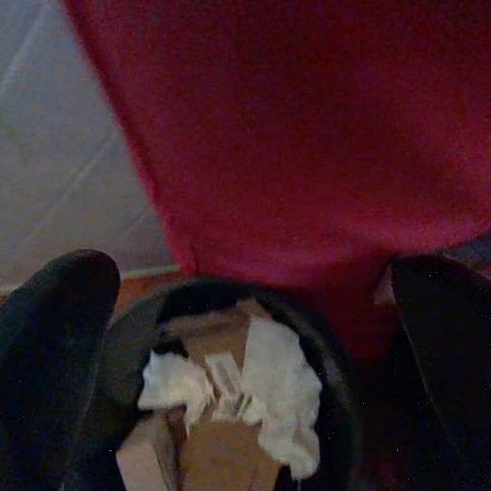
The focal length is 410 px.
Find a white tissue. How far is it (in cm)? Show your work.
Position in the image: (175, 381)
Edge pixels: (143, 373), (206, 405)
Size in pixels = sqrt((206 - 143)^2 + (405 - 373)^2) = 71 px
Actual size ≈ 9.2 cm
Depth = focal length * actual size / size in pixels = 410 * 9.2 / 71 = 53.1 cm
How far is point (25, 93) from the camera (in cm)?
35.3
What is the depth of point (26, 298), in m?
0.069
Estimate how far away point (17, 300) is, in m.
0.068
